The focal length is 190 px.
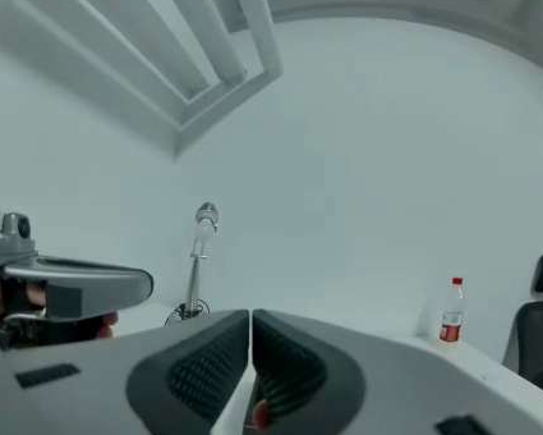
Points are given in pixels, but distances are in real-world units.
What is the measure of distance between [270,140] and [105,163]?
0.643 m

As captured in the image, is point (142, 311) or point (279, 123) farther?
point (279, 123)

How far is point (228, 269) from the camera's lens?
0.724m

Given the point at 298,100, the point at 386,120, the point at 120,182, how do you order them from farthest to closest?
1. the point at 298,100
2. the point at 386,120
3. the point at 120,182

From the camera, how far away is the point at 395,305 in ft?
1.928

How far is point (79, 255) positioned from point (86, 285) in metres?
0.597

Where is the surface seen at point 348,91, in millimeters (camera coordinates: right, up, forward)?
(346, 541, 735)

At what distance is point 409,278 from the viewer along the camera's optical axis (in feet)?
1.940

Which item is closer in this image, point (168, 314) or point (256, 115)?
point (168, 314)

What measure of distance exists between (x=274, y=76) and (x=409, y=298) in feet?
3.598

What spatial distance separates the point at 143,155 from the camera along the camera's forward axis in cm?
67.7

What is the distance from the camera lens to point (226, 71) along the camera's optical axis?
0.781 m

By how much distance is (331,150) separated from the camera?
71.3cm

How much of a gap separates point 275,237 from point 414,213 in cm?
51.1

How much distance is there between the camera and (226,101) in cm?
85.6

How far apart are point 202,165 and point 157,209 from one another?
283 mm

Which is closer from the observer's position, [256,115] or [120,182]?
[120,182]

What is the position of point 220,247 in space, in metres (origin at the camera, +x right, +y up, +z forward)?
(-0.202, -0.121, 0.745)

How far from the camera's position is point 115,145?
21.58 inches

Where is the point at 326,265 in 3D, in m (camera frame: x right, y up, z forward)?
(0.192, -0.165, 0.656)

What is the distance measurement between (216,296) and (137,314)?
31.1cm

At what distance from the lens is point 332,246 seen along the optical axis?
0.663 metres

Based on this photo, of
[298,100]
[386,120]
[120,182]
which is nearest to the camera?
[120,182]
